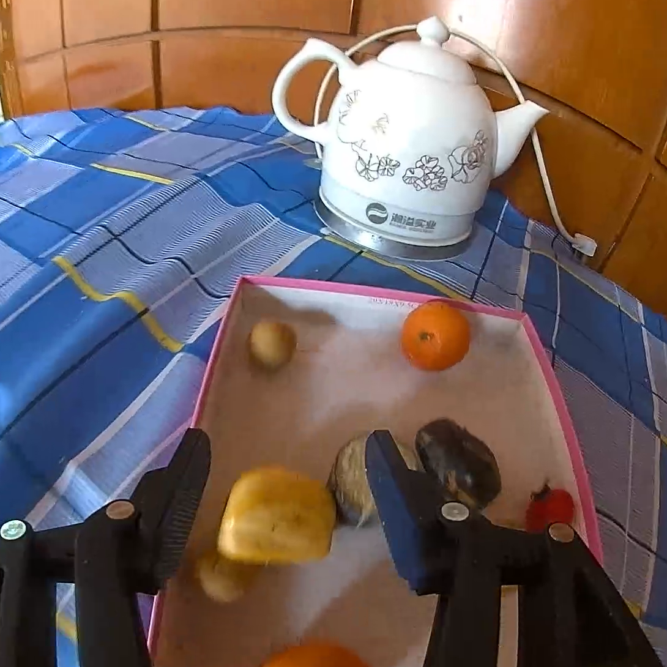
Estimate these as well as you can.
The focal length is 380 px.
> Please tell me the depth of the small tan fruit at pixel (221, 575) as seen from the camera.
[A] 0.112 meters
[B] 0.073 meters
A
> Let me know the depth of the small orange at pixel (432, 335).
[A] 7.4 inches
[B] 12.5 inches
A
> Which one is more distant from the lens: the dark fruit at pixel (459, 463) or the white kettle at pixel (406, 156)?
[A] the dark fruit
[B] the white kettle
B
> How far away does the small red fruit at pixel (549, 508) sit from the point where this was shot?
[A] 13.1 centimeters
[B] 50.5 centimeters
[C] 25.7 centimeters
A
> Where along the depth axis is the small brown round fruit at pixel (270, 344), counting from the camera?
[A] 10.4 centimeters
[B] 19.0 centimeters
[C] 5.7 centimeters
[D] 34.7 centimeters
B
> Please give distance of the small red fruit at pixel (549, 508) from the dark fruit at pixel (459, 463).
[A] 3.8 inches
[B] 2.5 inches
B
